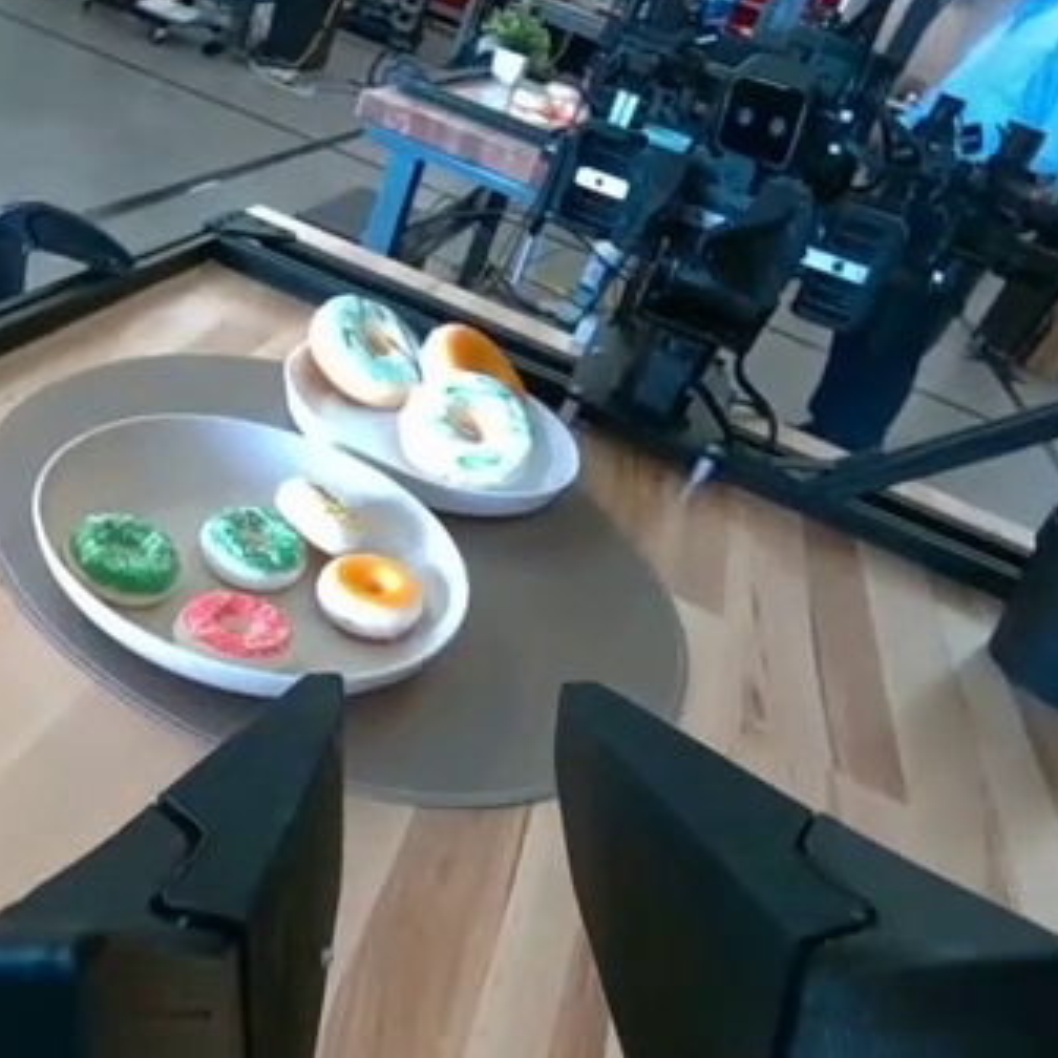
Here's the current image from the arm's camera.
How far off is the orange-iced donut located at (366, 590) from whoever took this picture?
467 mm
How far off is the red-iced donut located at (228, 621) from whoever took this picture?
418 mm
How far off is the green-iced donut located at (124, 549) from whoever took this picture?
434 mm
How far off is the white plate located at (165, 467) from whoever took this picture?
513 mm
